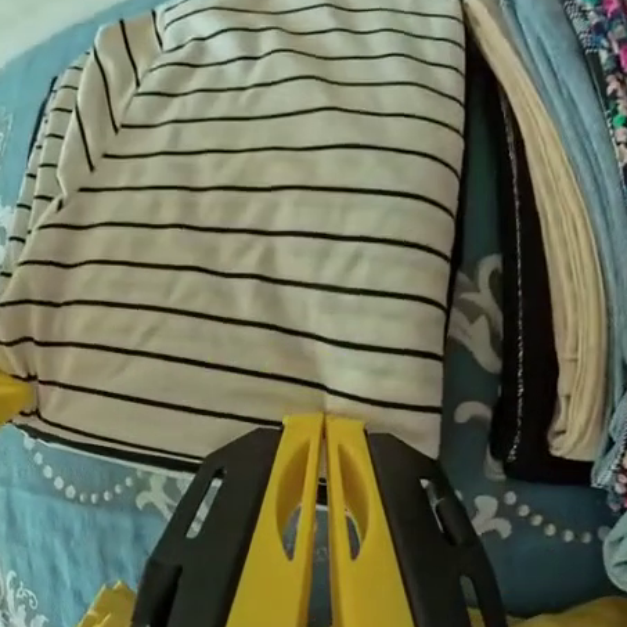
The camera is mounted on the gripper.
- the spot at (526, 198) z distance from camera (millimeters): 215
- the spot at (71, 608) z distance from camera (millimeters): 243
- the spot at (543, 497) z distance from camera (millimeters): 194
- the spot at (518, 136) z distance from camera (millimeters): 219
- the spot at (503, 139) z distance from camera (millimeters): 235
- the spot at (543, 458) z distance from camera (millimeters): 189
